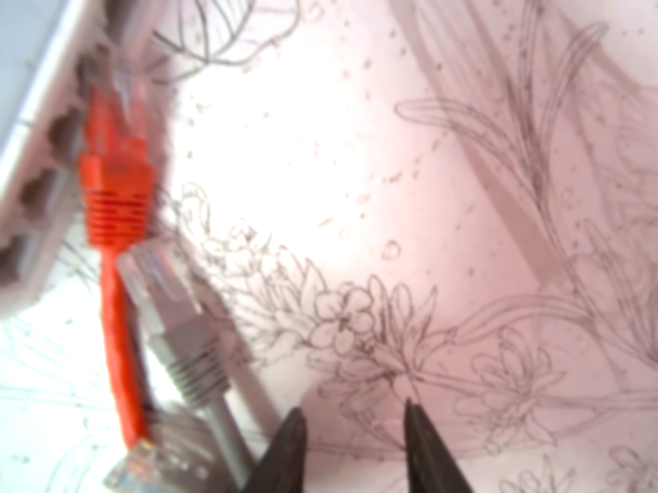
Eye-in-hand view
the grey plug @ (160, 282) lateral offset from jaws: left by 50 millimetres
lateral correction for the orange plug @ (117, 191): left by 57 millimetres
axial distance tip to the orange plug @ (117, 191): 11 millimetres
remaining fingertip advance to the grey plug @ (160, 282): 6 millimetres
